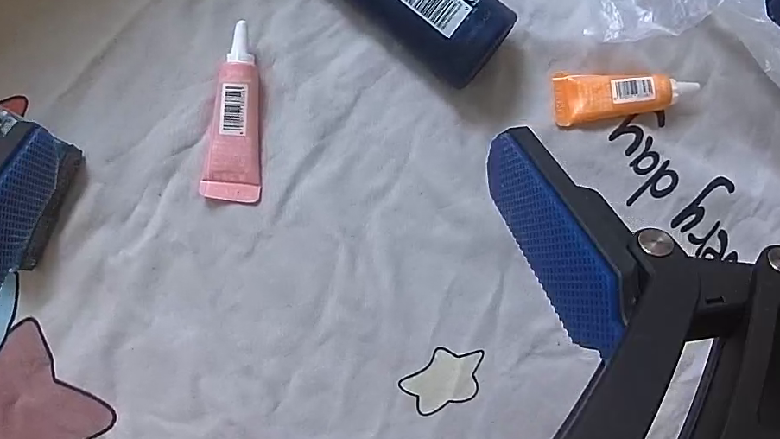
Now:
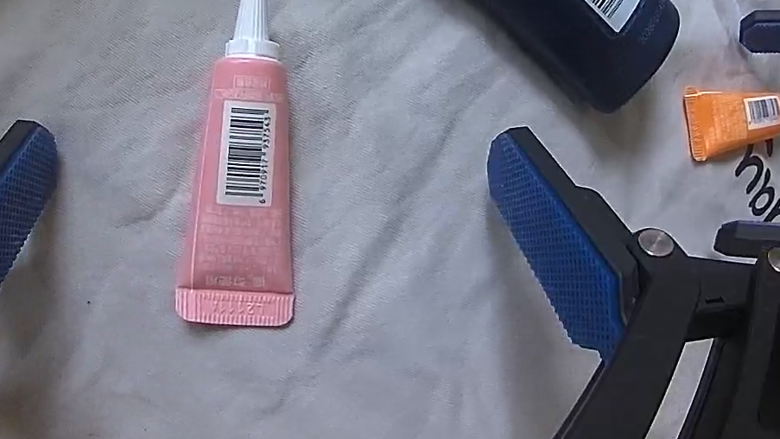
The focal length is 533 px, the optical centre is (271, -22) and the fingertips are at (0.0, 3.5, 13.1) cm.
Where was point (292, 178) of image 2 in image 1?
[261, 122]
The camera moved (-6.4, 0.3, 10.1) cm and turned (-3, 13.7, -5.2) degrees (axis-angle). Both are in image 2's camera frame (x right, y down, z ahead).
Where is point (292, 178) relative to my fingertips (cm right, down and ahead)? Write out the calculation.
Match in image 1: (261, 122)
Lens distortion: small
Without the rotation = (261, 122) rotated by (3, -13.7, 5.2) degrees = (119, 90)
Disparity in x = 119 - 292 = -173 px
Pixels from centre = 119 - 271 = -152 px
Depth = (focal length * move right - pixels from centre * move ahead) / disparity = (533 * (-6.4) - (-152) * 10.1) / (-173) = (-3411.2 - (-1535.2)) / (-173) = -1876 / (-173) = 10.8 cm
Right of the camera ~ 0.4 cm
Down from the camera ~ 4.3 cm
From the fingertips = (right, down, depth) - fingertips = (0.4, 4.3, 10.8) - (0.0, 3.5, 13.1) = (0.4, 0.8, -2.3) cm
Between the fingers? yes
